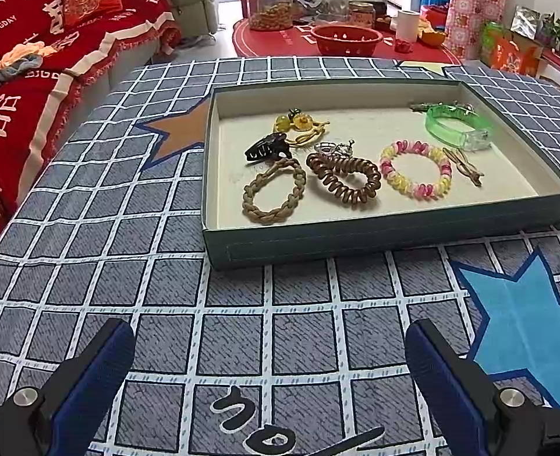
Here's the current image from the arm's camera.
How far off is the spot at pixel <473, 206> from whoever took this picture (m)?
Estimated at 0.206 metres.
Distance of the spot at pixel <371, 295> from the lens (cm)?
20.4 centimetres from the camera.
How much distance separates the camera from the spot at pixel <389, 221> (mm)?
The spot at pixel <389, 221> sits about 205 millimetres away.
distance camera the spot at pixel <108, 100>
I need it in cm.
42.0 centimetres or so.
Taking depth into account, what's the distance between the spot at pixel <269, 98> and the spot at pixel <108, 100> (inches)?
Approximately 9.1 inches.
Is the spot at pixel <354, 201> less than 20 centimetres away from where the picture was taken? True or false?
false
